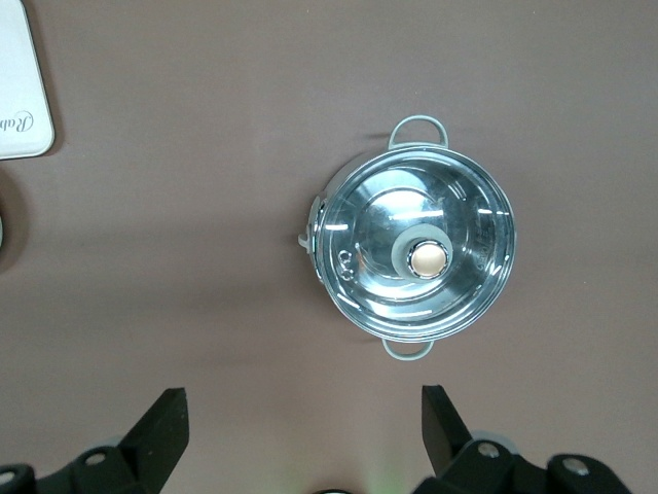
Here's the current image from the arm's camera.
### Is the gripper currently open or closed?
The gripper is open.

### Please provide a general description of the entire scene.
A round cooking vessel with a see-through lid and two pale loop handles rests on a plain brownish-grey surface. Part of a white object with rounded corners is visible at the upper left, and two black gripper fingers extend into view from the bottom edge.

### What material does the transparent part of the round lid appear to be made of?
Clear glass

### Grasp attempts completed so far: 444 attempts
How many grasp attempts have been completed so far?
A total of 444 grasp attempts have been completed so far.

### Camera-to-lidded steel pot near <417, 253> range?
43.4 centimetres.

